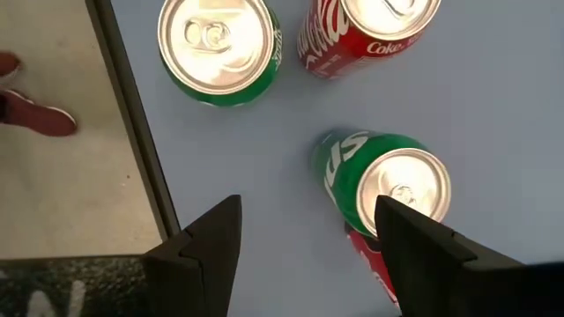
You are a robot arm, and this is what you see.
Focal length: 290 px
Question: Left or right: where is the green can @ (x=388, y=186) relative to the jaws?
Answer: Right

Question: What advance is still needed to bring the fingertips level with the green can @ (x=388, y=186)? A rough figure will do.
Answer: 5 centimeters

